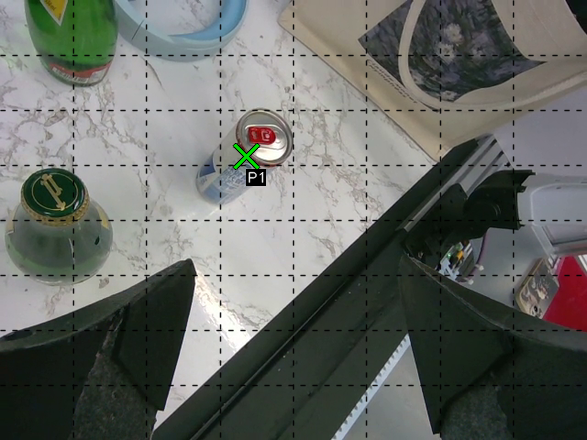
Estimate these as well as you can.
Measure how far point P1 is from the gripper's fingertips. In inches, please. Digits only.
6.7

